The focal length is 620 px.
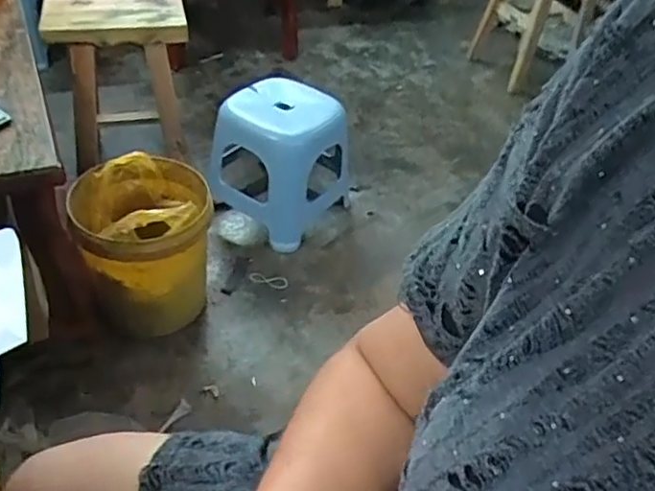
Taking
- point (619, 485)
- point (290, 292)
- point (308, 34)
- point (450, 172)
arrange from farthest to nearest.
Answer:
point (308, 34) > point (450, 172) > point (290, 292) > point (619, 485)

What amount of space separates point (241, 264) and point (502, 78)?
1.499 metres

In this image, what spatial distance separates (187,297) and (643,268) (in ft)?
3.802

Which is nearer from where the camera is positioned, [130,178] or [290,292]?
[130,178]

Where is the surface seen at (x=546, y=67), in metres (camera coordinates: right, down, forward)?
(0.820, -0.669, 2.362)

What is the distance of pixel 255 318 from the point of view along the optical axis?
4.451 feet

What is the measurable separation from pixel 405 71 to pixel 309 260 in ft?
3.833

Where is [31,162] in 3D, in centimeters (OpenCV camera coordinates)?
(-44.7, -12.5, 90.7)

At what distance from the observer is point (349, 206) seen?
1660 mm

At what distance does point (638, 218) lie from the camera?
0.210 meters

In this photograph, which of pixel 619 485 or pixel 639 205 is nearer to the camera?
pixel 619 485

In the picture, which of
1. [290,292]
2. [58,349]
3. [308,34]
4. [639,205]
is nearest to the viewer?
[639,205]

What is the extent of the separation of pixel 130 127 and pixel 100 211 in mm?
525

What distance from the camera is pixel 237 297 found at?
1395 mm

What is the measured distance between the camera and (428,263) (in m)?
0.325

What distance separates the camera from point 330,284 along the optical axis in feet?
4.782

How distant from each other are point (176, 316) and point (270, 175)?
40.3 centimetres

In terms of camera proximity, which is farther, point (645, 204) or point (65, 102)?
point (65, 102)

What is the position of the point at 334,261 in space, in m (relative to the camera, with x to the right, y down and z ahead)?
(0.016, 0.039, 1.511)

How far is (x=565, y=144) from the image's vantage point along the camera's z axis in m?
0.234

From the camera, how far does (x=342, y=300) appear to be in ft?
4.673

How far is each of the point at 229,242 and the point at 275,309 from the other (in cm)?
24.7

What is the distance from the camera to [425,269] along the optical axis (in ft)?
1.064
